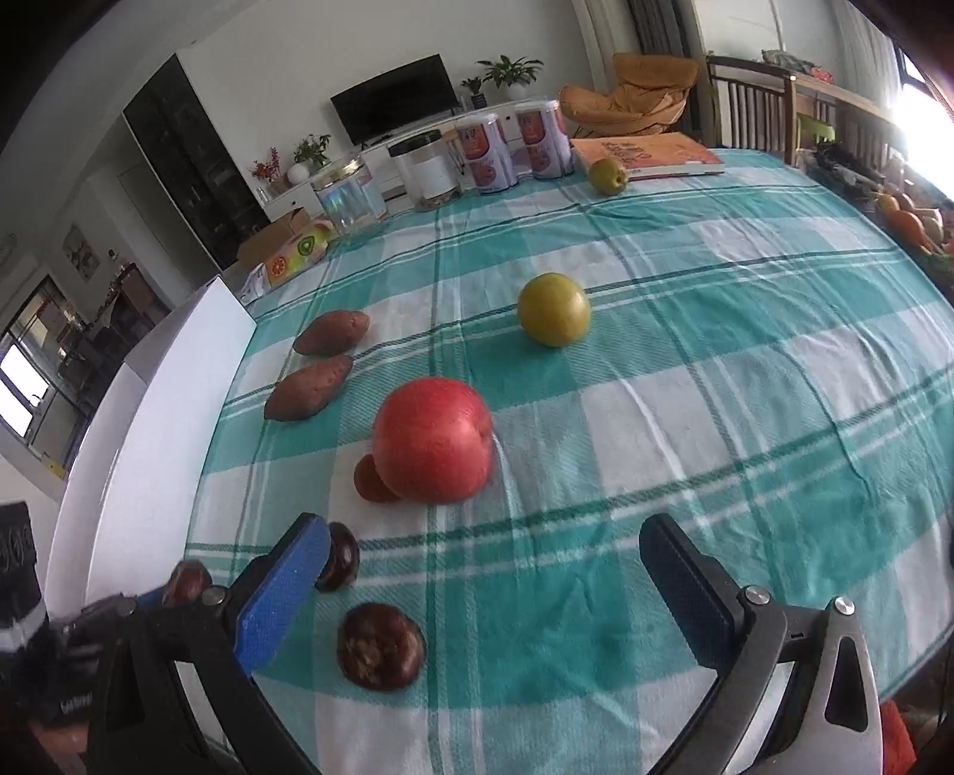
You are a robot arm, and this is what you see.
> If the robot picked up the orange book, which horizontal direction would it need to carry it to reach the dark purple fruit at x=382, y=650?
[1] right
[2] left
[2]
> For a robot that picked up the green fruit at x=551, y=305, which way would it carry it to reach the dark purple fruit at x=382, y=650, left or right in the frame?
[1] right
[2] left
[2]
> The green fruit at x=551, y=305 stays put while the orange book is moved to it. Is that move closer to the camera or farther from the camera?
[1] farther
[2] closer
[2]
> Direction check: does moving the orange book to the red apple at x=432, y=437 mean going left or right in the image?
[1] right
[2] left
[2]
> Vertical direction only, in the image: which way is the dark purple fruit at x=382, y=650 from the red apple, up or down?
[1] up
[2] down
[2]
> Okay, so there's the dark purple fruit at x=382, y=650. Is the green fruit at x=551, y=305 closer to the camera than that, or farther?
[1] closer
[2] farther
[2]
> The green fruit at x=551, y=305 is the goal: which vertical direction on screen gets the orange book there?
[1] up
[2] down
[2]
